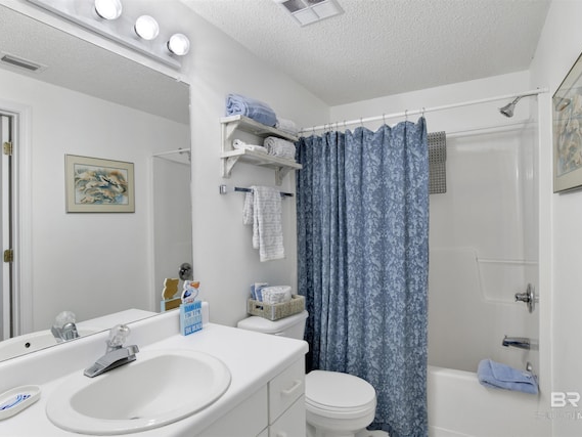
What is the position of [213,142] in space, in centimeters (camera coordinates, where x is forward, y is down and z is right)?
(180, -39, -40)

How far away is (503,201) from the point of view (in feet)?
8.52

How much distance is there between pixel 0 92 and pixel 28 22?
0.28 meters

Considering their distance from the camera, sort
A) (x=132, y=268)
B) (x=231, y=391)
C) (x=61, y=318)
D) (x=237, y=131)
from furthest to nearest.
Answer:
(x=237, y=131)
(x=132, y=268)
(x=61, y=318)
(x=231, y=391)

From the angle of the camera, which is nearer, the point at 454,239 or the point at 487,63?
the point at 487,63

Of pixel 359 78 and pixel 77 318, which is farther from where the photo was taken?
pixel 359 78

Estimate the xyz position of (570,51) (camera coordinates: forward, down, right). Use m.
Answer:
(1.32, -0.63, 1.06)

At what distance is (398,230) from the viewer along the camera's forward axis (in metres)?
2.07

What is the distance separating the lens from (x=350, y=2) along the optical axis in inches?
65.1

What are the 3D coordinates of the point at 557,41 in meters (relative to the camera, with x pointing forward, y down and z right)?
(1.51, -0.77, 1.16)

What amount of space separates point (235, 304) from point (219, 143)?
0.88m

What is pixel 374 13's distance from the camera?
173 cm

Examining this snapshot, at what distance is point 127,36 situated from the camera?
1.39 m

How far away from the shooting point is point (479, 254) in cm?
268

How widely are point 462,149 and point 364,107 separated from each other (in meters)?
0.86

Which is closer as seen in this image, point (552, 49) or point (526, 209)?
point (552, 49)

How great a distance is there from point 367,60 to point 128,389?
217 centimetres

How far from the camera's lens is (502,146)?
259 cm

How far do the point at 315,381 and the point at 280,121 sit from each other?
4.97ft

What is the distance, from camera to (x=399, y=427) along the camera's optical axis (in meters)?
2.01

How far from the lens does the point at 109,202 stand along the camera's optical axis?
132 centimetres

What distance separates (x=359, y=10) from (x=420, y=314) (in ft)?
5.49

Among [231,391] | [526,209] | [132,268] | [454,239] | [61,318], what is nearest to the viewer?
[231,391]
